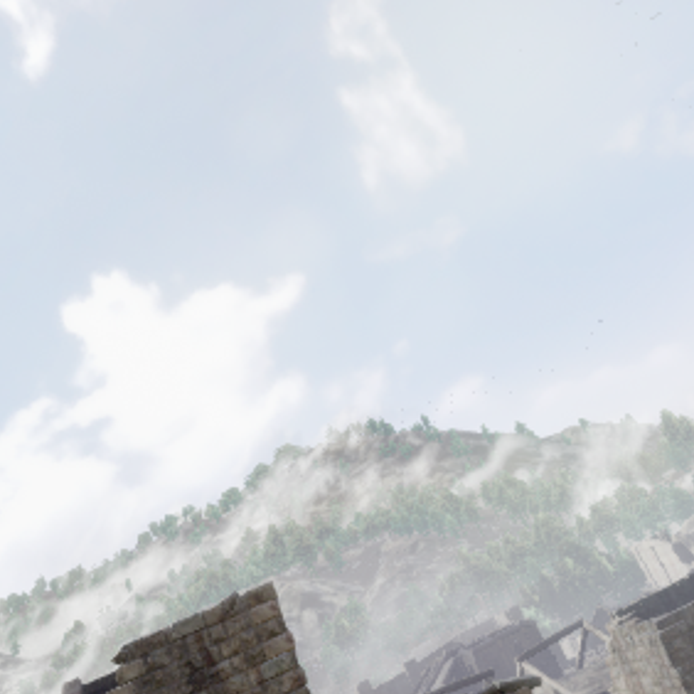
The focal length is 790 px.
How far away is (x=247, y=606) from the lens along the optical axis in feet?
72.3

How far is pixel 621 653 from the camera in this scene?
3450cm

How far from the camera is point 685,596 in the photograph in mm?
43034

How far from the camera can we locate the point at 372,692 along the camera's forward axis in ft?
263

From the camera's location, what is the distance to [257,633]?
21840mm

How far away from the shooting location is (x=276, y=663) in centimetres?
2160

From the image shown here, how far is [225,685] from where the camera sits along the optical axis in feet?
69.8

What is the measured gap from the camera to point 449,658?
221 ft

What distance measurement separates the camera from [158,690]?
21017mm
